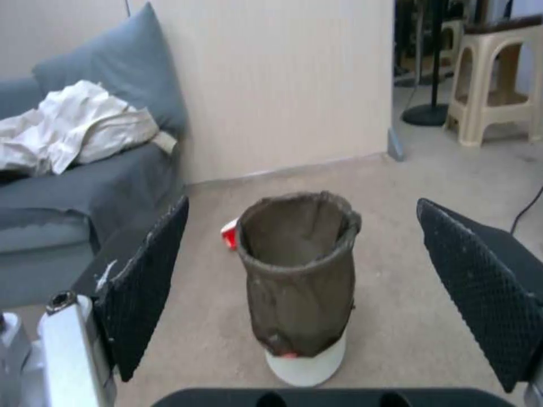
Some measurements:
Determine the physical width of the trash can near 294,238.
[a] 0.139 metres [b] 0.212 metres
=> b
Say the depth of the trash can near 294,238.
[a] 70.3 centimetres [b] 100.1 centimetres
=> a
